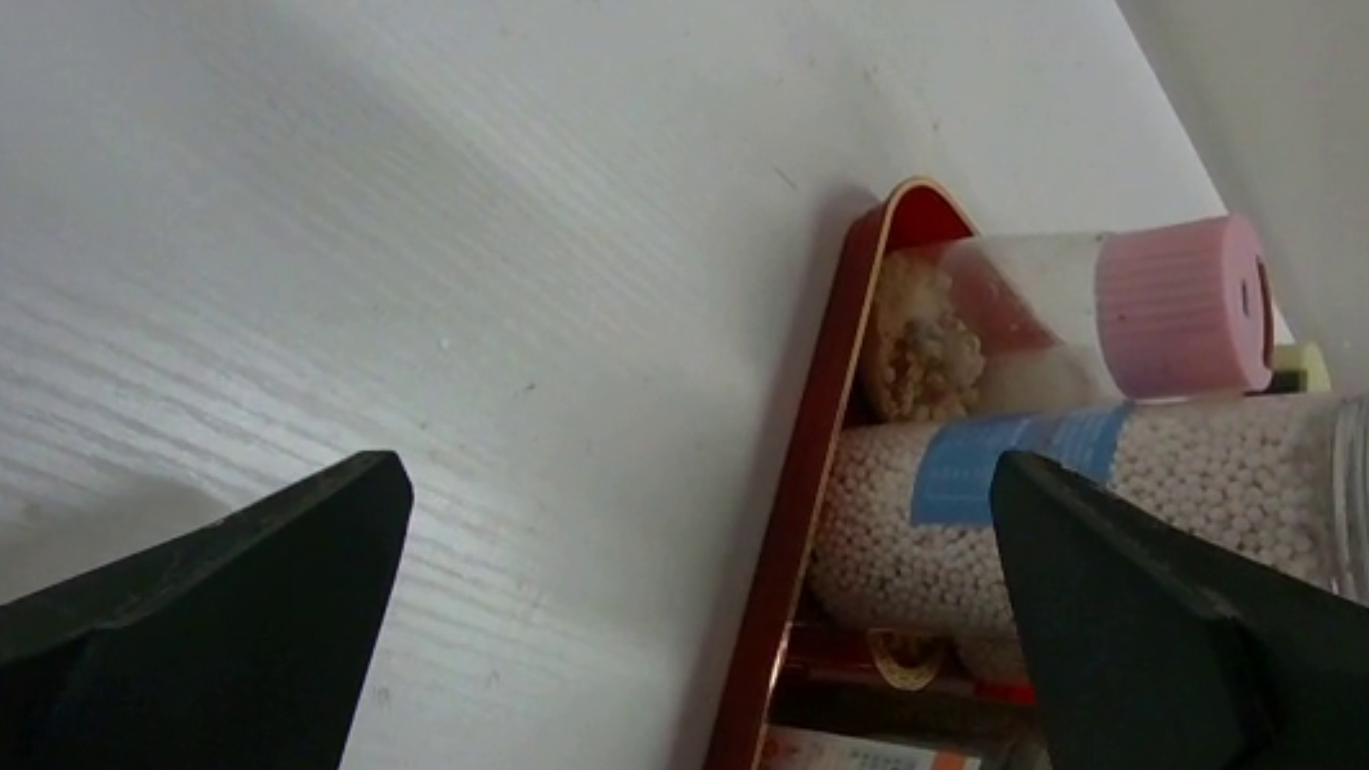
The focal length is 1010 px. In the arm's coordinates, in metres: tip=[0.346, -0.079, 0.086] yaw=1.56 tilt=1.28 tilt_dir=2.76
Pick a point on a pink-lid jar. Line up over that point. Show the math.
Pink-lid jar: pixel (989, 323)
Going straight down, the gripper lands at: (418, 501)
Error right in the image ≈ 0.159 m
Error up in the image ≈ 0.060 m
Image right, in the arm's axes = (cos(yaw), sin(yaw)) = (cos(1.56), sin(1.56)) = (0.011, 1.000)
Image up, in the arm's axes = (-sin(yaw), cos(yaw)) = (-1.000, 0.011)
Move = error right × image right + error up × image up = 0.159 × (0.011, 1.000) + 0.060 × (-1.000, 0.011) = (-0.058, 0.160) m
Goal = tip + move = (0.346, -0.079) + (-0.058, 0.160) = (0.288, 0.081) m
Distance to move = √((-0.058)² + 0.160²) = 0.170 m
Already lined up (within 0.02 m)? 0.170 ≥ 0.02, so no
